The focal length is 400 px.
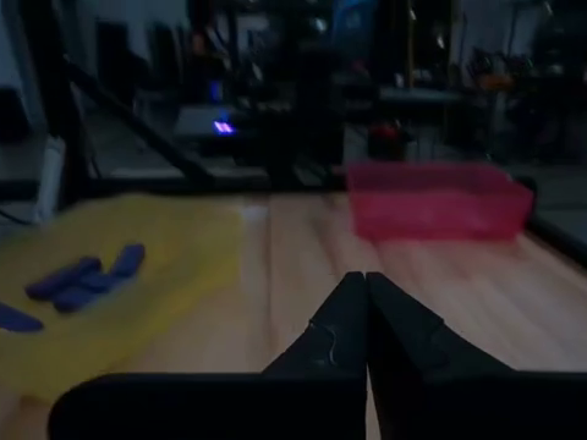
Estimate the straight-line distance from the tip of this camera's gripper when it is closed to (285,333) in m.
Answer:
0.273

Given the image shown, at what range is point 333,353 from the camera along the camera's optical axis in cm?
6.3

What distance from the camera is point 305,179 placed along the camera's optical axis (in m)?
0.751

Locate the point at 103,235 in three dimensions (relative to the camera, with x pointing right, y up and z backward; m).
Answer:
(-0.232, -0.019, -0.507)

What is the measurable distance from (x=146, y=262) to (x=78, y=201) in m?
0.306

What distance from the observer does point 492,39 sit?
4512 millimetres

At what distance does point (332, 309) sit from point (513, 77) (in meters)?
5.133

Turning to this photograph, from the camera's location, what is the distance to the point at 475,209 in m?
0.525

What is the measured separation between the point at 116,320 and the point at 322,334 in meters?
0.308

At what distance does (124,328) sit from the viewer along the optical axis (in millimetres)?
342

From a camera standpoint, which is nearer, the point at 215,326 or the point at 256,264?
the point at 215,326

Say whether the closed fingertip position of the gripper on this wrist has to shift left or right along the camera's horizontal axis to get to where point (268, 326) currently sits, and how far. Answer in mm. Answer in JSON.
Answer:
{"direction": "left", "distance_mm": 43}

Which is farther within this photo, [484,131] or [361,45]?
[484,131]

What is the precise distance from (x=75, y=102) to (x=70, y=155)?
9.1 centimetres

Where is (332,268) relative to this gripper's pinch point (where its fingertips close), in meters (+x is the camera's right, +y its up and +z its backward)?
(0.027, -0.039, -0.369)

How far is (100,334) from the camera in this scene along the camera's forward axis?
12.74 inches

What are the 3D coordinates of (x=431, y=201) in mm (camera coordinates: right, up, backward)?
(190, 26, -531)

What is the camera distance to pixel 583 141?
4157mm

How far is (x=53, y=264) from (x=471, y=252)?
1.649 ft

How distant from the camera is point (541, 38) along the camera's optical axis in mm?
4147

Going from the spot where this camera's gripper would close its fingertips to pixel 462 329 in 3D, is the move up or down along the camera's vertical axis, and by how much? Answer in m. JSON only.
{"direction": "down", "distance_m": 0.085}

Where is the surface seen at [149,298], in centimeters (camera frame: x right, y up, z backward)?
(-12.5, -6.9, -35.9)

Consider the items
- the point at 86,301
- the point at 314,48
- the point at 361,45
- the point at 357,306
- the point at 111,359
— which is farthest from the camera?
the point at 361,45

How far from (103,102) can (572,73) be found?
4.989 m

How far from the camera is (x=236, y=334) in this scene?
366 mm

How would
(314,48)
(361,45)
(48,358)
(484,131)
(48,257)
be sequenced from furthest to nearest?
(484,131)
(361,45)
(314,48)
(48,257)
(48,358)
